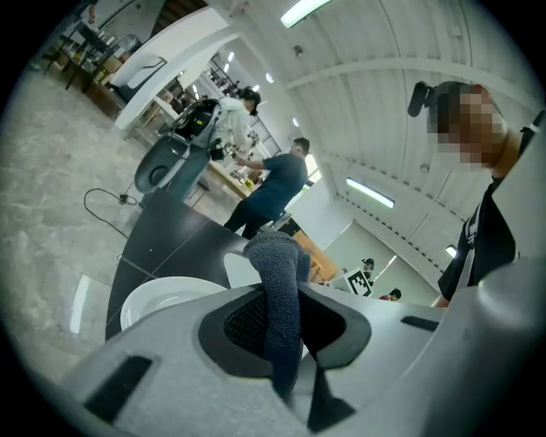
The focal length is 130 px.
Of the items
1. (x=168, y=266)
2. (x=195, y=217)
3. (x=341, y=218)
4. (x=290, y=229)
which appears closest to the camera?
(x=168, y=266)

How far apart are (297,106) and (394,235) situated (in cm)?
411.7

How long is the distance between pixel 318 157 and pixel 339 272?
341.1cm

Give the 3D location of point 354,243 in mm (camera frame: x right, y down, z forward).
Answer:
(2444, 793, 3646)

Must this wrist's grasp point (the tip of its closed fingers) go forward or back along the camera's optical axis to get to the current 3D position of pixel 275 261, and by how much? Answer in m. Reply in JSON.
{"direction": "back", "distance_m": 0.031}

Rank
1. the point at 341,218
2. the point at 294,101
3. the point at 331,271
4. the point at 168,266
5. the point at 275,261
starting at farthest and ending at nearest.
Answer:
the point at 341,218, the point at 331,271, the point at 294,101, the point at 168,266, the point at 275,261

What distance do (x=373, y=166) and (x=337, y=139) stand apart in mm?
950

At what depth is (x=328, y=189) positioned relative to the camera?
4210 mm

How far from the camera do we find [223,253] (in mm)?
290

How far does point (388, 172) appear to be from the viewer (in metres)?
1.86

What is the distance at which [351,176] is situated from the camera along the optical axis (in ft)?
9.70

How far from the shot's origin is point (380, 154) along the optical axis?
172.4 centimetres

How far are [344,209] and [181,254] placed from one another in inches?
187.05

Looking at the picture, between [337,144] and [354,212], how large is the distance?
2.40 metres

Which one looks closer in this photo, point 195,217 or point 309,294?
point 309,294

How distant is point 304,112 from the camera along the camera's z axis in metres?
2.28

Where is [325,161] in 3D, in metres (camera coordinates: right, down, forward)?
(1.293, -1.501, 3.123)

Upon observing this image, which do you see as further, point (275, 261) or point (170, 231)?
point (170, 231)

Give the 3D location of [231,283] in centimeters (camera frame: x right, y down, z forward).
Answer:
(-9.1, 13.2, 23.6)

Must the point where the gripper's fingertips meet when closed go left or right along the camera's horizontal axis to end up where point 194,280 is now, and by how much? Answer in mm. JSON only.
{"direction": "left", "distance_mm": 118}

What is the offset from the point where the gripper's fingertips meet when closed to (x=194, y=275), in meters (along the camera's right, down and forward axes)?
(-0.140, 0.038, 0.067)

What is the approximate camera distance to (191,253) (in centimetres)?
20.4

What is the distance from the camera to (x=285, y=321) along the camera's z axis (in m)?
0.08

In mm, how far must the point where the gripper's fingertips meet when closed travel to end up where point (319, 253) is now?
3674

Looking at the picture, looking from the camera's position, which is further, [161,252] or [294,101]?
[294,101]

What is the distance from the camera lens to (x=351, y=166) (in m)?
2.50

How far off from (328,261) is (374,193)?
2.19m
